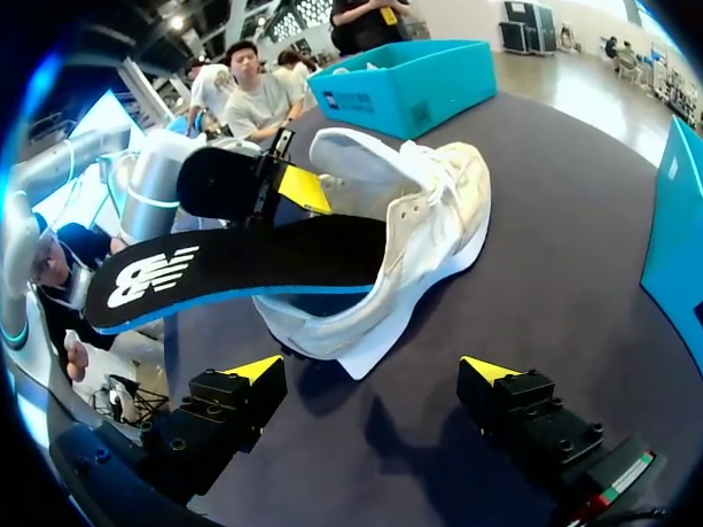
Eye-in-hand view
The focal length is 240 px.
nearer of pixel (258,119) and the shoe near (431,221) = the shoe near (431,221)
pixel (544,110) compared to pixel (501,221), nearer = pixel (501,221)
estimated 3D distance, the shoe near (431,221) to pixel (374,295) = 71 millimetres
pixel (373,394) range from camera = 196 millimetres
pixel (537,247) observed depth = 198 millimetres
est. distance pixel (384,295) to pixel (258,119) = 1501 millimetres
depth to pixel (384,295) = 160 millimetres
